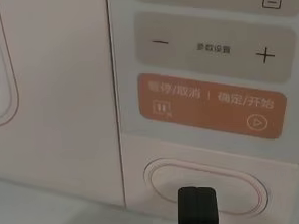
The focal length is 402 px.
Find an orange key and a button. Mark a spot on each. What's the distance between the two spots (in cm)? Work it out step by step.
Orange key: at (203, 106), depth ≈ 16.0 cm
Button: at (236, 194), depth ≈ 18.0 cm
Difference across the image ≈ 4.5 cm
Depth difference = 18.0 − 16.0 = 2.0 cm
Distance = √(difference across the image² + depth difference²) = √(4.5² + 2.0²) = 4.9 cm
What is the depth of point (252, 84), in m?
0.149
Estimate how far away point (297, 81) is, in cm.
14.5
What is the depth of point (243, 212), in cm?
18.6
